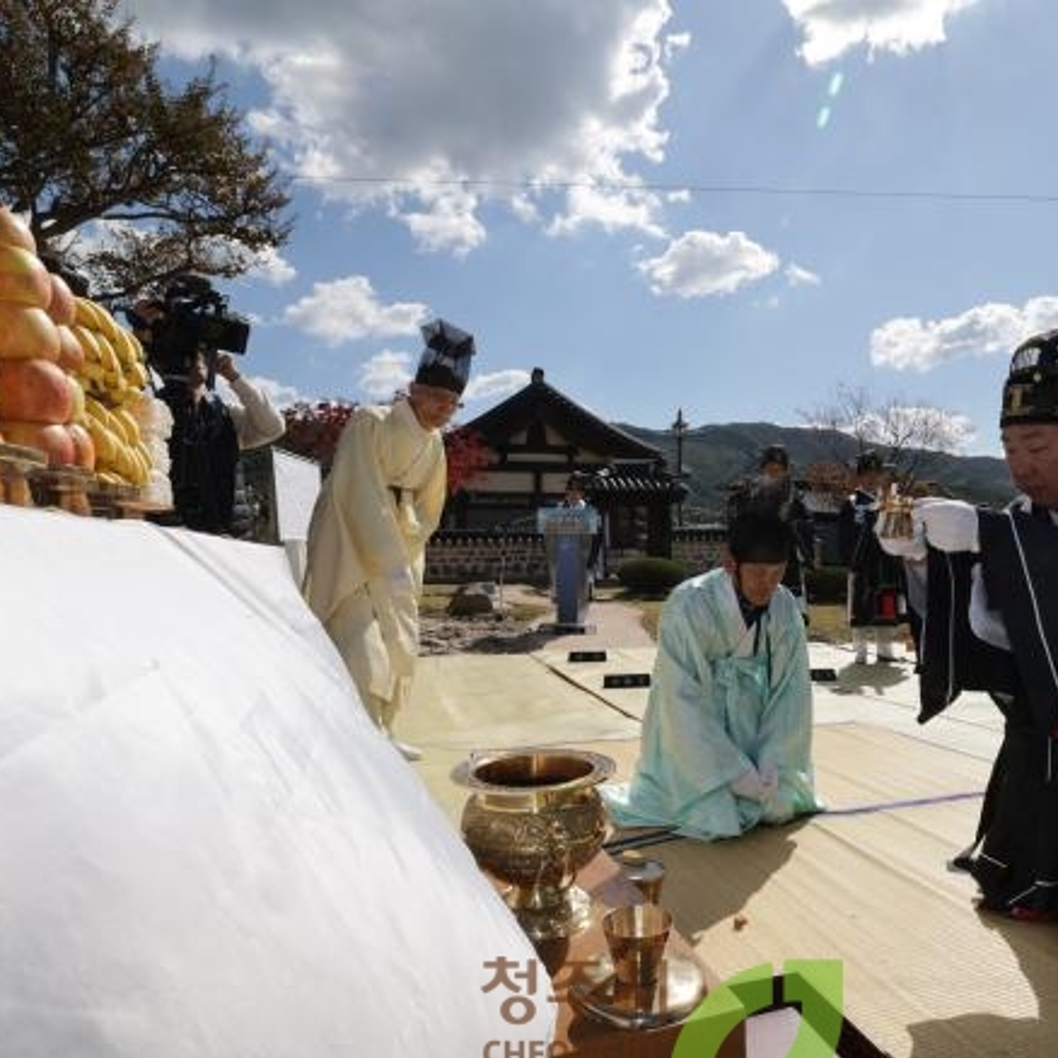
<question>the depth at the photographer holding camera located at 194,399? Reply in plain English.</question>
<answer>Looking through the camera, the photographer holding camera located at 194,399 is about 11.0 feet away.</answer>
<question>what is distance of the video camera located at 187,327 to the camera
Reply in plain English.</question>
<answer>The video camera located at 187,327 has a depth from the camera of 10.6 feet.</answer>
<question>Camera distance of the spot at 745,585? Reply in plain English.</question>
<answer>The estimated depth of the spot at 745,585 from the camera is 9.4 feet.</answer>
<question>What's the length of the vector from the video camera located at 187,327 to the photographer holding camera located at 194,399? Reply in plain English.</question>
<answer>The distance from the video camera located at 187,327 to the photographer holding camera located at 194,399 is 0.8 feet.</answer>
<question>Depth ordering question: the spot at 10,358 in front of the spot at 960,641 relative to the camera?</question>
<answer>Yes</answer>
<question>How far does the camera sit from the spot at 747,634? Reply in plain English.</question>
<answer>The depth of the spot at 747,634 is 9.6 feet.</answer>
